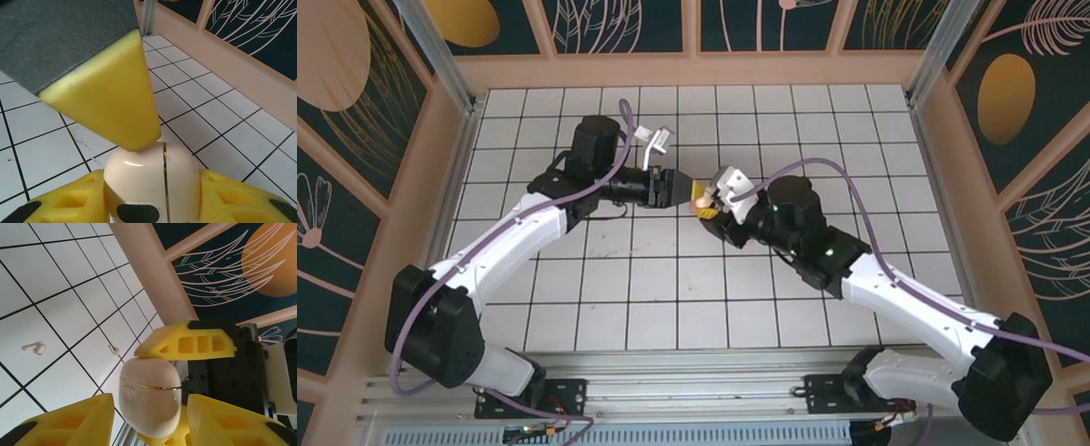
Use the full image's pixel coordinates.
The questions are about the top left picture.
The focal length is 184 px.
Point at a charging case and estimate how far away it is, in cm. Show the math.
Location: (153, 179)
Edges: (104, 182), (200, 182)
Span in pixels = 200 - 104 = 96 px
Actual span ≈ 3.9 cm
Depth = focal length * actual span / span in pixels = 184 * 3.9 / 96 = 7.5 cm
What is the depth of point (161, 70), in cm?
59.8
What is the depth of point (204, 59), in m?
0.65
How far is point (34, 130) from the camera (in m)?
0.37
